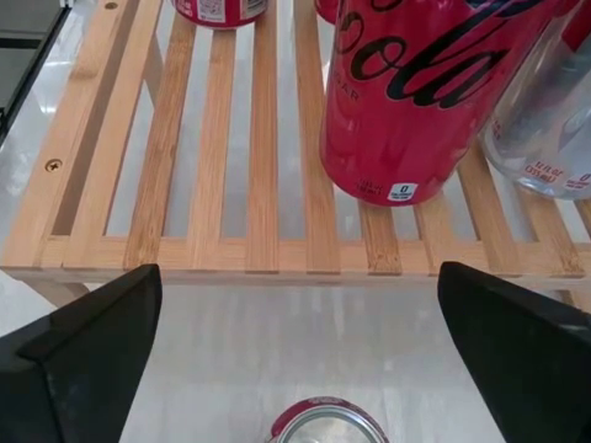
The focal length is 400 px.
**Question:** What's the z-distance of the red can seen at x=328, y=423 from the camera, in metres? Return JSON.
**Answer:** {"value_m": 0.188}

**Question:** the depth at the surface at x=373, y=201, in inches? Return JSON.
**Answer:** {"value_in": 7.3}

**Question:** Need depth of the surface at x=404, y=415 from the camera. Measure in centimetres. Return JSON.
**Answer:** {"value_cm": 30.2}

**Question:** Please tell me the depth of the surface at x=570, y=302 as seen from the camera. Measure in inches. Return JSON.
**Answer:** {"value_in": 13.9}

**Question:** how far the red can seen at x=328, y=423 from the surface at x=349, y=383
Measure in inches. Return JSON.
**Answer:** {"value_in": 5.1}

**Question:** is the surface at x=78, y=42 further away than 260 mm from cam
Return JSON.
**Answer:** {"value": true}

